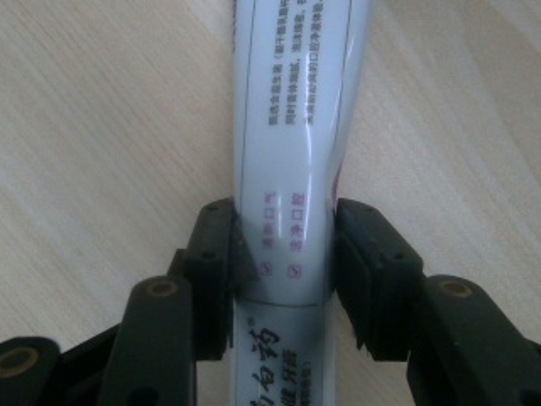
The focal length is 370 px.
Prompt: The point at (443,129) and the tube seen at (283,246): distance? Round it.
Response: Around 7 cm

Prompt: Now find how far the point at (73,19) is from the point at (73,378). Round it.
Response: Around 11 cm

Prompt: So which is further, the point at (350,180) or the tube seen at (283,246)?
Response: The point at (350,180)

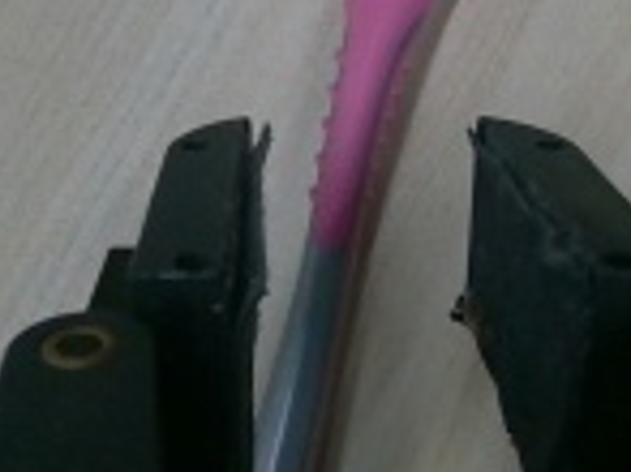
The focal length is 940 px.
Prompt: The pink toothbrush seen at (371,100) and the point at (2,156): distance? Round it.
Response: Around 6 cm

Prompt: Now find how far the point at (118,32) is from the point at (186,186). Round it.
Response: Around 6 cm

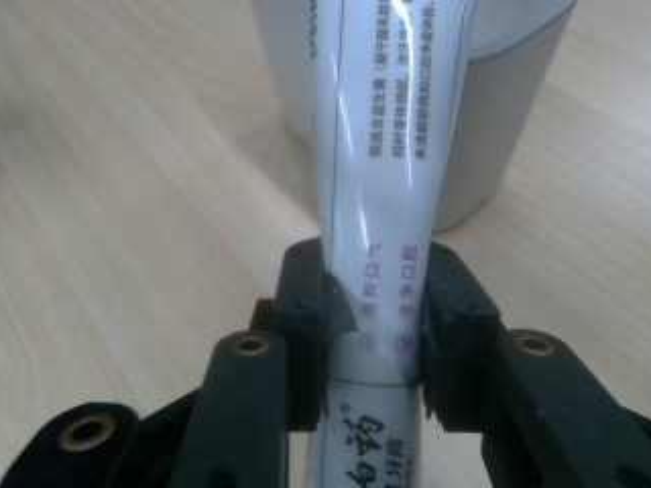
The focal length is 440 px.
Prompt: The grey holder seen at (493,123) and the point at (342,145): distance? Round it.
Response: Around 13 cm

Prompt: Now find how far the point at (104,149) is from the tube seen at (387,194). Round it.
Response: Around 27 cm

